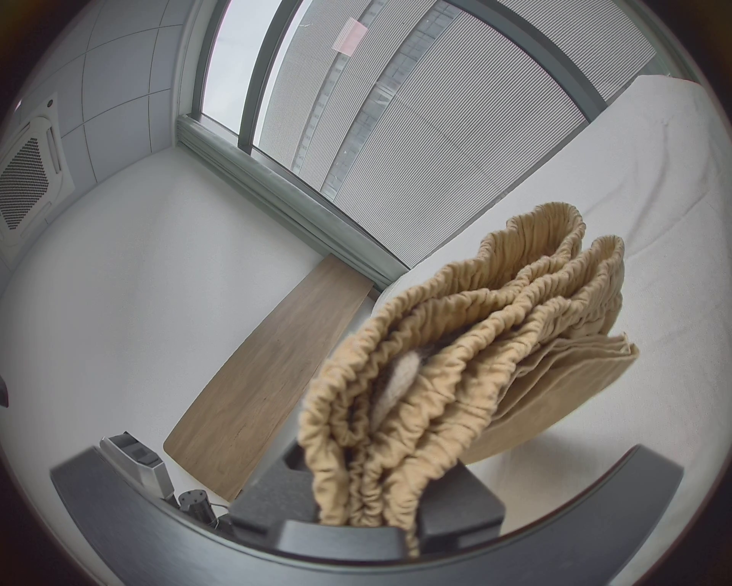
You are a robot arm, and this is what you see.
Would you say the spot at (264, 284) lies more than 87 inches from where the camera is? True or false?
false
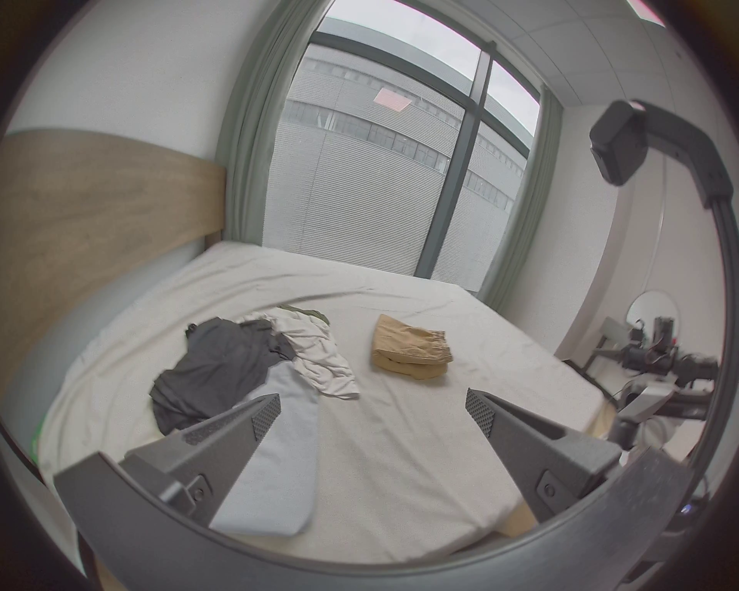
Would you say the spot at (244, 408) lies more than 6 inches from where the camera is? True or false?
false
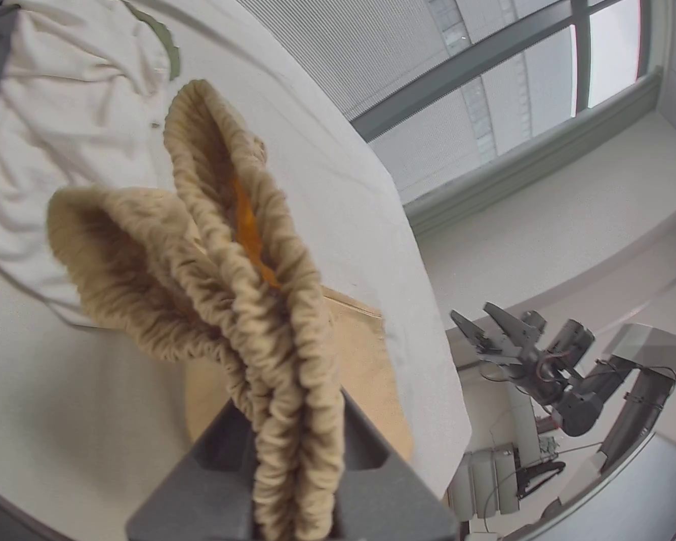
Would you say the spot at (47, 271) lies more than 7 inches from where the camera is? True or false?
false
